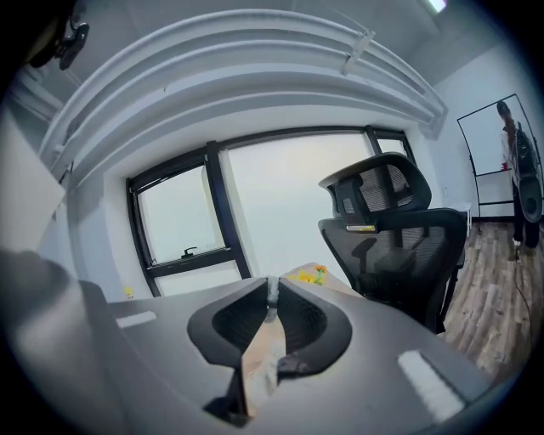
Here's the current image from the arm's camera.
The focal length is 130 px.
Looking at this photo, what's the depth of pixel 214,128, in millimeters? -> ~747 mm
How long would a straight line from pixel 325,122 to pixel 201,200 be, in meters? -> ~1.307 m
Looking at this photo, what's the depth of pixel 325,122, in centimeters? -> ~98.8 cm
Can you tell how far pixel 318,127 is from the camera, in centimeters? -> ~103.3 cm
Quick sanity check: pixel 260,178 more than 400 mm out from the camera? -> yes
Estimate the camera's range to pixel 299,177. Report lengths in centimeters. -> ~104.7 cm
